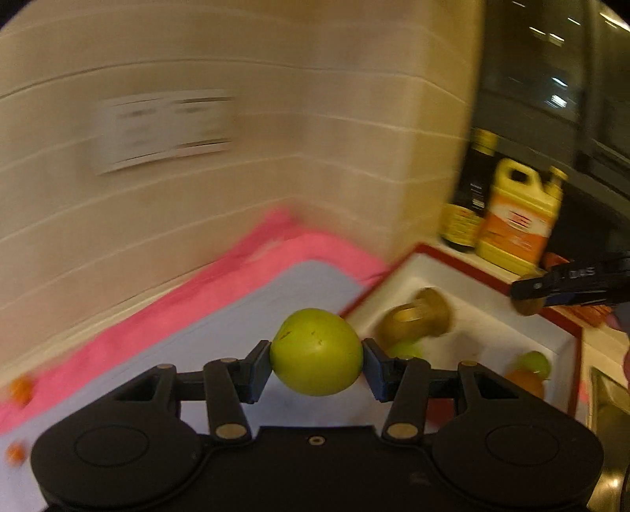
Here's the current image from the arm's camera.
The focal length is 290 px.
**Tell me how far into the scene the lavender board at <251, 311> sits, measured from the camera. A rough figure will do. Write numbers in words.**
forty-one centimetres

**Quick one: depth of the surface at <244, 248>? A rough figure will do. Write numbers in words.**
forty-seven centimetres

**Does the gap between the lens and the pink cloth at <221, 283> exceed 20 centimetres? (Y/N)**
Y

